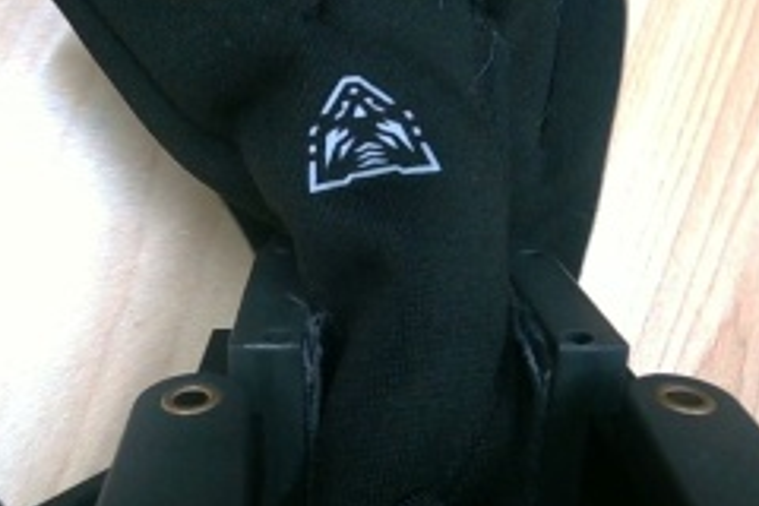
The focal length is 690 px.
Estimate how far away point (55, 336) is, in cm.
11.1
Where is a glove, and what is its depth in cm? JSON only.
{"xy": [365, 74], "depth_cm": 9.0}
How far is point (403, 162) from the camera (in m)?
0.09
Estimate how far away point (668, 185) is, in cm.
14.0
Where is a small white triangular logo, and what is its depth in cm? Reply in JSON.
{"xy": [365, 137], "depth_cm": 8.8}
